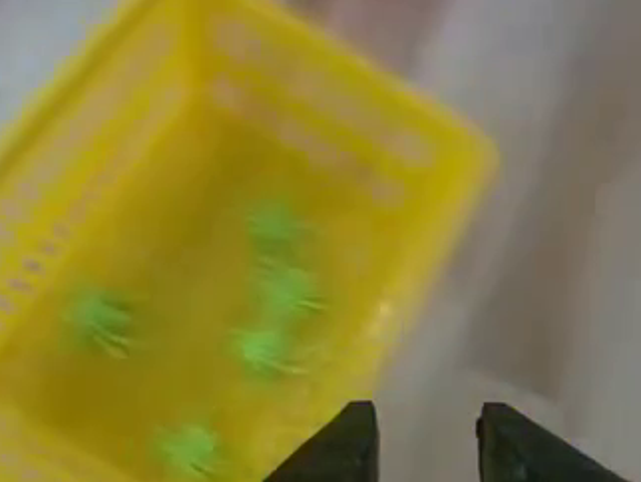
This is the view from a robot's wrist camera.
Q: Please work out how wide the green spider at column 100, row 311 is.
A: Approximately 2.1 cm.
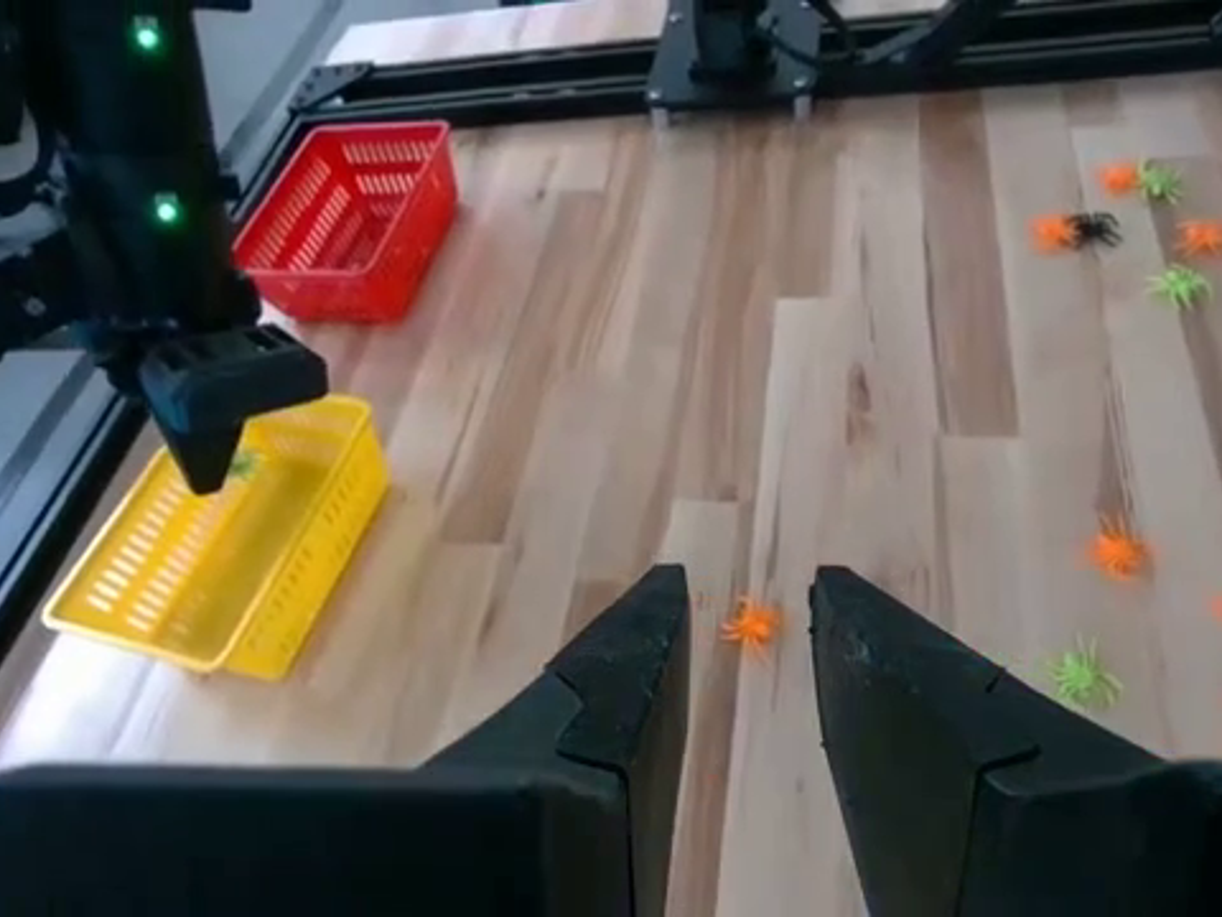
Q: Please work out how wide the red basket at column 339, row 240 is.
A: Approximately 13.3 cm.
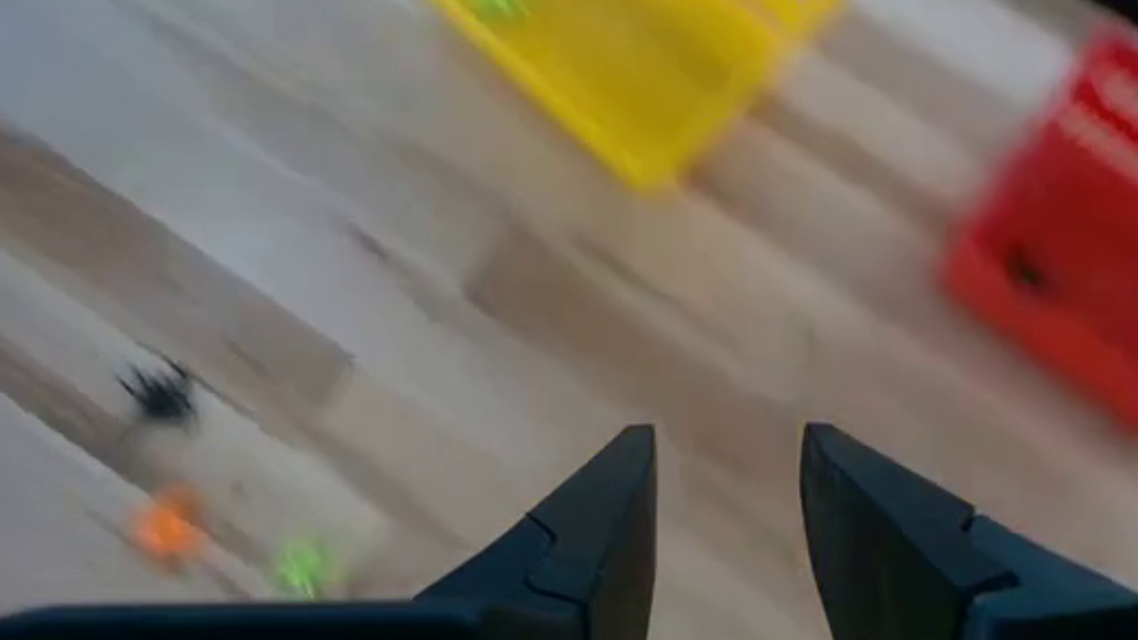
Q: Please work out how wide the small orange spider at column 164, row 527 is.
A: Approximately 2.5 cm.
